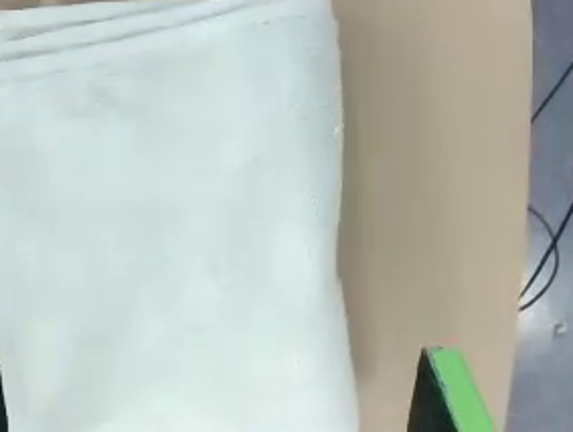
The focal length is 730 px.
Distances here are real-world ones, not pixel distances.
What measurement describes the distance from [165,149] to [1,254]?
3.12 inches

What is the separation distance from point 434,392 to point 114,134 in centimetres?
18.9

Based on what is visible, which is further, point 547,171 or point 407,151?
point 547,171

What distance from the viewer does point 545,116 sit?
1.181 metres

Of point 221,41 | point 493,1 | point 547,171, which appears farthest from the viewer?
point 547,171

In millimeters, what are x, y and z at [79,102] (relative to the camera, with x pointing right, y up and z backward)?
(-81, 45, -279)

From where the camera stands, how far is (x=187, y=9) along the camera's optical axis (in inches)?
10.86

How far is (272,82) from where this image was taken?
0.880 ft

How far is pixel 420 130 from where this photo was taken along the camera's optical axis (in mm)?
302

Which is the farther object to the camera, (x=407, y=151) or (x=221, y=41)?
(x=407, y=151)

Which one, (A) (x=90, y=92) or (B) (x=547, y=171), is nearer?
(A) (x=90, y=92)

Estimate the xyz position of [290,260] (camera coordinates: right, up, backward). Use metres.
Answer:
(0.002, -0.017, -0.275)

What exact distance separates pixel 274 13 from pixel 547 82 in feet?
3.347

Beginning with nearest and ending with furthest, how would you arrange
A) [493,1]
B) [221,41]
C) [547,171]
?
[221,41] < [493,1] < [547,171]

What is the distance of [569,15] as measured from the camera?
3.776 feet

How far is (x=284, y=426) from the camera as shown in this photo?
0.943ft

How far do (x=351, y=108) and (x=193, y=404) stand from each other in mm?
137

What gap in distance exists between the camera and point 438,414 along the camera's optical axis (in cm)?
12.5

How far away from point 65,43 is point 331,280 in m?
0.142

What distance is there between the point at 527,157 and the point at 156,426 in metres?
0.192

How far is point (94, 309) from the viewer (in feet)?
0.927

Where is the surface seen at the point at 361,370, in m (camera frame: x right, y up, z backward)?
(0.034, -0.068, -0.319)

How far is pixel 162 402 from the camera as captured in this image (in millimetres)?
289
